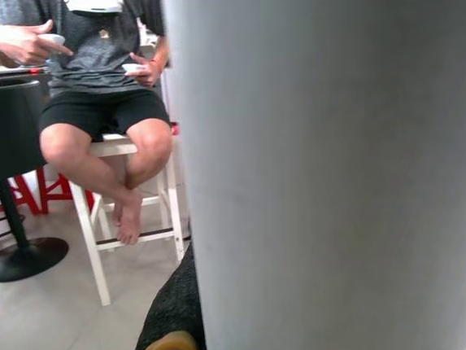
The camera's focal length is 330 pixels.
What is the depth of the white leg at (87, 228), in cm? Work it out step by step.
True span: about 36.9 cm
Opposite edges: (76, 185), (108, 304)
Apparent span = sqrt((108 - 76)^2 + (304 - 185)^2) = 123 px
Depth = focal length * true span / apparent span = 330 * 36.9 / 123 = 99.0 cm
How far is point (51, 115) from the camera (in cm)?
88.1
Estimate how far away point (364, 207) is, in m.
0.052
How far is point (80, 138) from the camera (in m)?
0.875
